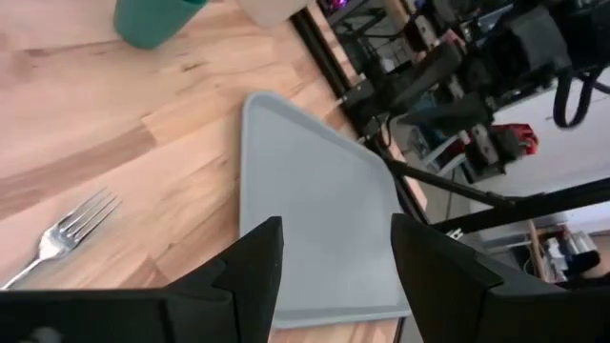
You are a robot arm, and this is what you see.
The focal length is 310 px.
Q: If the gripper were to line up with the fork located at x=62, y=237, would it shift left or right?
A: My answer: left.
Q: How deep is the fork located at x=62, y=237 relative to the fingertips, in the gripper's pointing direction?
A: Around 0.128 m forward.
